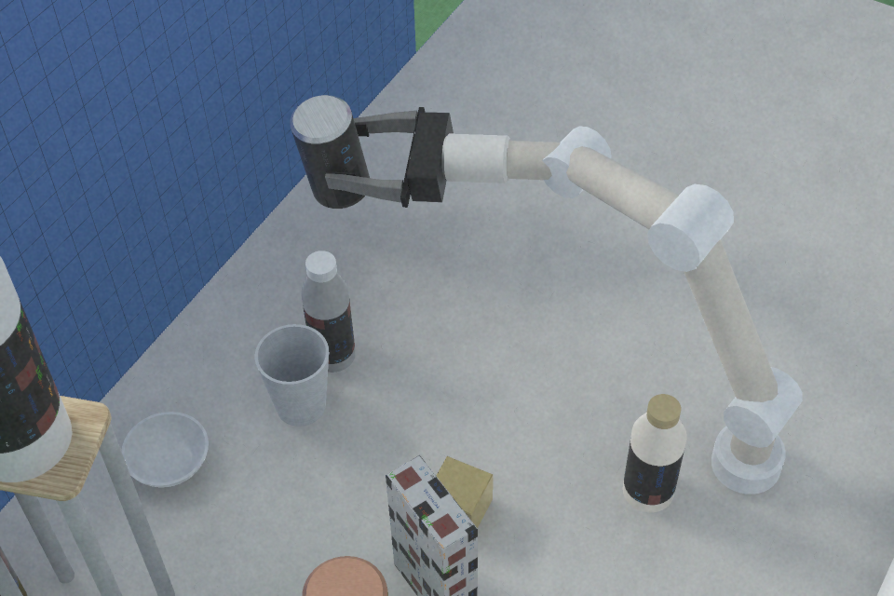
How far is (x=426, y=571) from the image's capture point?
121.7 centimetres

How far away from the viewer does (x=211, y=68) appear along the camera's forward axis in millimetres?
1857

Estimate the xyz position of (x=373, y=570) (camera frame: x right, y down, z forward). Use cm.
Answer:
(-6.3, 23.6, 118.6)

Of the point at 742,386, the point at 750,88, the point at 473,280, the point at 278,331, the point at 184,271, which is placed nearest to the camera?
the point at 742,386

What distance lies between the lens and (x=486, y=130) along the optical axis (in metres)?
1.67

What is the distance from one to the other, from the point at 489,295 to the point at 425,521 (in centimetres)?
41.4

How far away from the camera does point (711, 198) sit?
117.3 cm

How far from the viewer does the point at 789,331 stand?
58.12 inches

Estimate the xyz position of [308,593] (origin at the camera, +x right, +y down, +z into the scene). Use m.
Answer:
(-0.119, 0.253, 1.174)

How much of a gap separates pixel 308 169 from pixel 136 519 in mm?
460

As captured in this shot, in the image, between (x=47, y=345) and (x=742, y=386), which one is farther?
(x=47, y=345)

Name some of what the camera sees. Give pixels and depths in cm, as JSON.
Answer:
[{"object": "can", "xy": [328, 147], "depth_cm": 142.7}]

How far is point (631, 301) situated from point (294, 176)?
84.2 cm

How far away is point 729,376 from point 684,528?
0.17m

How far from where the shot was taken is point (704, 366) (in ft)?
4.76

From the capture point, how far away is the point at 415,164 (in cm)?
143.3

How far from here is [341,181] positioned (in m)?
1.45
